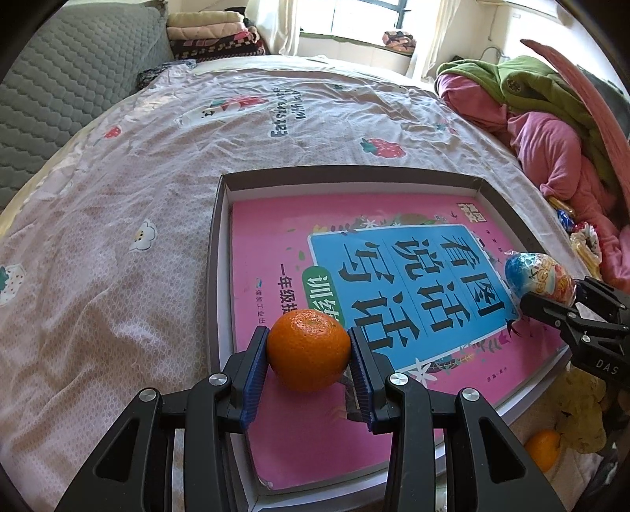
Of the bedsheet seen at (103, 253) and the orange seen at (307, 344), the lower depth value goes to the orange.
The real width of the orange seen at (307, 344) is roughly 36mm.
